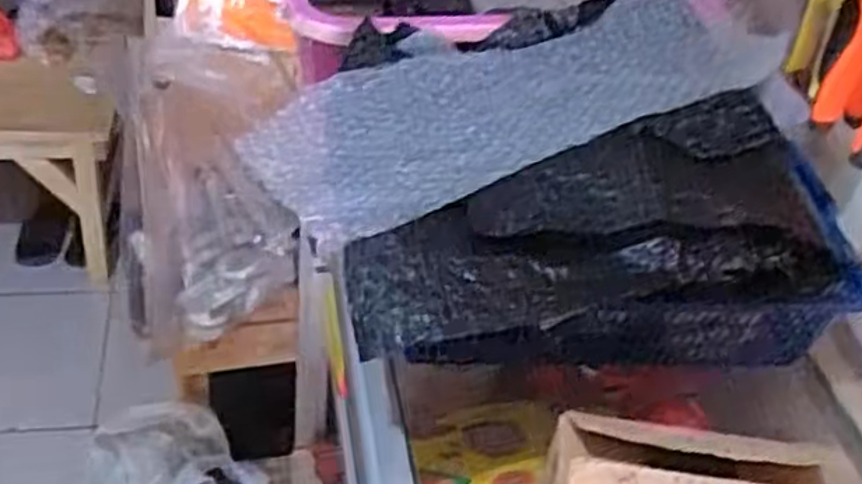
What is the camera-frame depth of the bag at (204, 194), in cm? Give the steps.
Opposite edges: (169, 29), (167, 350)
Physical size parallel to the image plane ≈ 40.1 cm
Size in the image = sqrt((169 - 167)^2 + (350 - 29)^2) = 321 px
Focal length ≈ 920 px
Distance = focal length * physical size / size in the image = 920 * 40.1 / 321 = 114.9 cm
